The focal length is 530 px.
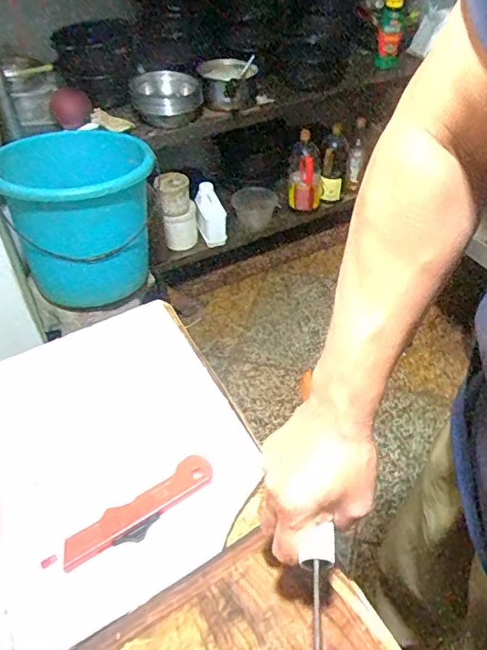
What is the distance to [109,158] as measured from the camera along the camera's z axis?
3.578 feet

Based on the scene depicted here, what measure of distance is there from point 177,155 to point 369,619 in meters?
1.41

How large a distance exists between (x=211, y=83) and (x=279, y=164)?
1.531 feet

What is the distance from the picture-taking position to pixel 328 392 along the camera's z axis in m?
0.40

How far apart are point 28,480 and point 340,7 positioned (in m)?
1.63

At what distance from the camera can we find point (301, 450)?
16.17 inches

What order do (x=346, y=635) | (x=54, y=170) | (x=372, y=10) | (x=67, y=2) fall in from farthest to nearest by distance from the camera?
1. (x=372, y=10)
2. (x=67, y=2)
3. (x=54, y=170)
4. (x=346, y=635)

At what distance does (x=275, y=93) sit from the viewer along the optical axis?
1637 millimetres

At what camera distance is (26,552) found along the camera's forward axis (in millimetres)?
538

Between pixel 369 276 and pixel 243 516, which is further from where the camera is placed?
pixel 243 516

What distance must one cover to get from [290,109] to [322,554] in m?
1.61

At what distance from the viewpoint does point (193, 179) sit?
1700mm

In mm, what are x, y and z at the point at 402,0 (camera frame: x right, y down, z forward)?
(500, -1019, 1560)

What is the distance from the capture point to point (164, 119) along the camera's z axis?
143.8cm

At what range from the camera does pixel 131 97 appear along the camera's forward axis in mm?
1458

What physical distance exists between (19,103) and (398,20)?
1.21 metres

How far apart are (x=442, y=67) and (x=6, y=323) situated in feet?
3.41

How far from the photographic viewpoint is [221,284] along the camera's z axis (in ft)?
6.33

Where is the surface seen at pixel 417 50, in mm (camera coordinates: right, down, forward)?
(615, -966, 1756)

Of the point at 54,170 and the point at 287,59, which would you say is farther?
the point at 287,59

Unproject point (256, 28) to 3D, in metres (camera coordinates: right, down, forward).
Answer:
(0.038, -0.888, 1.518)

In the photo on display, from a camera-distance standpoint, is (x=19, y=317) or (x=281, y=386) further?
(x=281, y=386)

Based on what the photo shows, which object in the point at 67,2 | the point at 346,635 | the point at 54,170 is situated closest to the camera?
the point at 346,635
